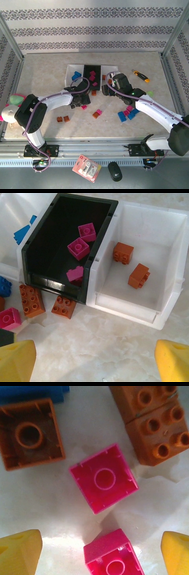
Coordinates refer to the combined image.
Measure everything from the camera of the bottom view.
> Looking at this frame, how far are the fingertips from the upturned magenta lego at (112, 559)? Answer in millimetres.
20 mm
